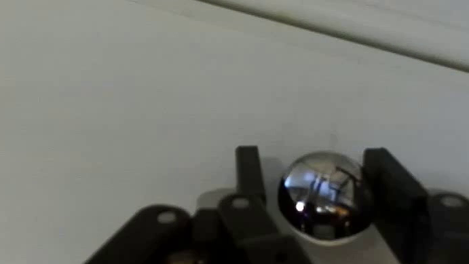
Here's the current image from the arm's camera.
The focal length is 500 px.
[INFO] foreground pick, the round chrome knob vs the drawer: the round chrome knob
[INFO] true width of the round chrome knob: 28mm
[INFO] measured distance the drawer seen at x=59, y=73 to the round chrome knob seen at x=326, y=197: 111mm
